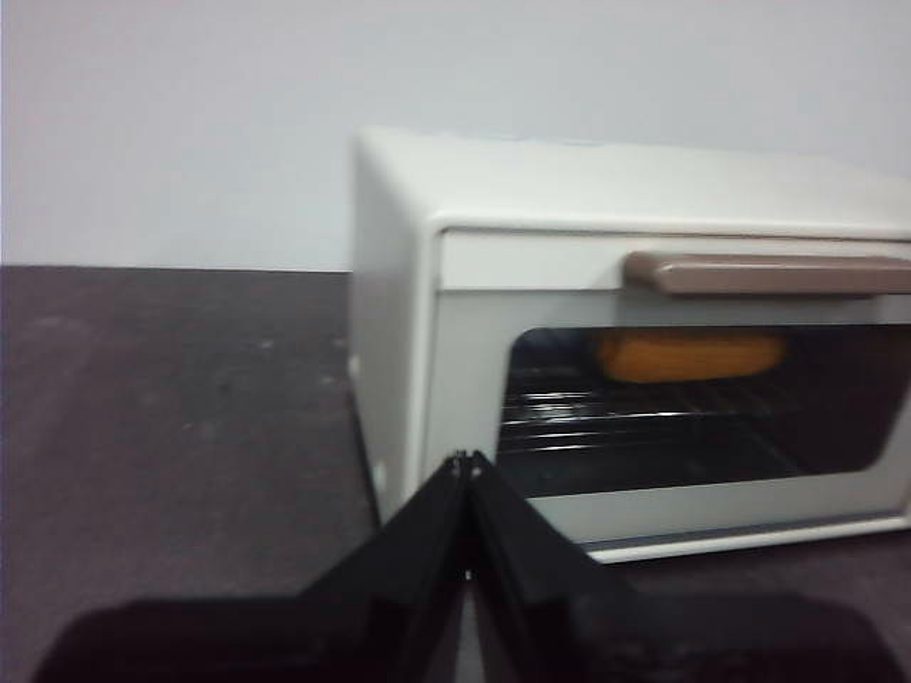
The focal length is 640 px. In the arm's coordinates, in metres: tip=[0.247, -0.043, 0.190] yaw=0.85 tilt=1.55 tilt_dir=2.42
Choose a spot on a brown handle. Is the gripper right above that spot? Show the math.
Brown handle: pixel (767, 272)
Spot straight below the gripper: below the picture
Gap right in the picture ≈ 0.109 m
Gap up in the picture ≈ 0.130 m
Picture right, in the arm's axes = (cos(yaw), sin(yaw)) = (cos(0.85), sin(0.85)) = (0.660, 0.751)
Picture up, in the arm's axes = (-sin(yaw), cos(yaw)) = (-0.751, 0.660)
Move = gap right × picture right + gap up × picture up = 0.109 × (0.660, 0.751) + 0.130 × (-0.751, 0.660) = (-0.026, 0.168) m
Goal = tip + move = (0.247, -0.043) + (-0.026, 0.168) = (0.221, 0.125) m
Distance to move = √((-0.026)² + 0.168²) = 0.170 m
Lined up (within 0.02 m)? 0.170 ≥ 0.02, so no
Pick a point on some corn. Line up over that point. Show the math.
Corn: pixel (691, 355)
Spot straight below the gripper: below the picture
Gap right in the picture ≈ 0.135 m
Gap up in the picture ≈ 0.242 m
Picture right, in the arm's axes = (cos(yaw), sin(yaw)) = (cos(0.85), sin(0.85)) = (0.660, 0.751)
Picture up, in the arm's axes = (-sin(yaw), cos(yaw)) = (-0.751, 0.660)
Move = gap right × picture right + gap up × picture up = 0.135 × (0.660, 0.751) + 0.242 × (-0.751, 0.660) = (-0.093, 0.261) m
Goal = tip + move = (0.247, -0.043) + (-0.093, 0.261) = (0.154, 0.218) m
Distance to move = √((-0.093)² + 0.261²) = 0.277 m
Already lined up (within 0.02 m)? 0.277 ≥ 0.02, so no
